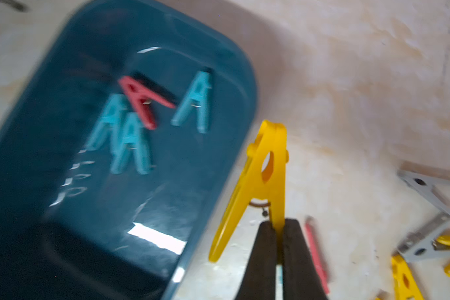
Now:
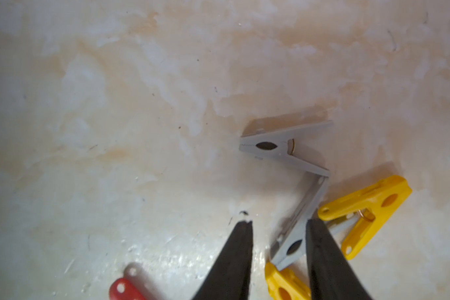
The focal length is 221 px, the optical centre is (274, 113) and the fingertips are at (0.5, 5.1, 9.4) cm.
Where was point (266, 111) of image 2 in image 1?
[417, 160]
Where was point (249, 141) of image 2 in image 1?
[410, 174]
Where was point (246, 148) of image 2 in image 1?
[407, 178]
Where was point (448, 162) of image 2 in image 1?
out of view
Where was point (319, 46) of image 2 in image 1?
out of view
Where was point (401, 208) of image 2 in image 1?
out of view
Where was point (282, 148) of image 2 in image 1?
[429, 188]
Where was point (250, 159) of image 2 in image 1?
[400, 185]
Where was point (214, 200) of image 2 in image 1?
[371, 201]
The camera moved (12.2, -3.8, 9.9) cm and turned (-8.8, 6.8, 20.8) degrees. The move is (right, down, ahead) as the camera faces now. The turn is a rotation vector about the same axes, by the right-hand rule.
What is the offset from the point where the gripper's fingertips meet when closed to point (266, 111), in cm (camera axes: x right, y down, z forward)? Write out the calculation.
In image 1: (417, 160)
Lens distortion: small
Without the rotation = (417, 160) rotated by (8.8, -6.8, -20.8) degrees = (383, 79)
Parallax in x = 383 - 266 = 117 px
Pixels from centre = 383 - 274 = 109 px
Depth = (focal length * move right - pixels from centre * move ahead) / parallax = (221 * 12.2 - 109 * 9.9) / 117 = (2696.2 - 1079.1) / 117 = 1617.1 / 117 = 13.8 cm
Right of the camera = (x - centre x) * depth / focal length = (266 - 274) * 13.8 / 221 = -0.5 cm
Down from the camera = (y - centre y) * depth / focal length = (111 - 113) * 13.8 / 221 = -0.1 cm
Offset = (right, down, depth) - fingertips = (-0.5, -0.1, 13.8) - (0.5, 5.1, 9.4) = (-1.0, -5.2, 4.4) cm
Would the fingertips close on that exact spot? no
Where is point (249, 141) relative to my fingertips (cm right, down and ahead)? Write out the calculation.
In image 1: (410, 174)
Lens distortion: small
Without the rotation = (410, 174) rotated by (8.8, -6.8, -20.8) degrees = (381, 93)
Parallax in x = 381 - 249 = 132 px
Pixels from centre = 381 - 274 = 107 px
Depth = (focal length * move right - pixels from centre * move ahead) / parallax = (221 * 12.2 - 107 * 9.9) / 132 = (2696.2 - 1059.3) / 132 = 1636.9 / 132 = 12.4 cm
Right of the camera ~ -1.4 cm
Down from the camera ~ 1.4 cm
Offset = (right, down, depth) - fingertips = (-1.4, 1.4, 12.4) - (0.5, 5.1, 9.4) = (-1.9, -3.7, 3.0) cm
Would the fingertips close on that exact spot? no
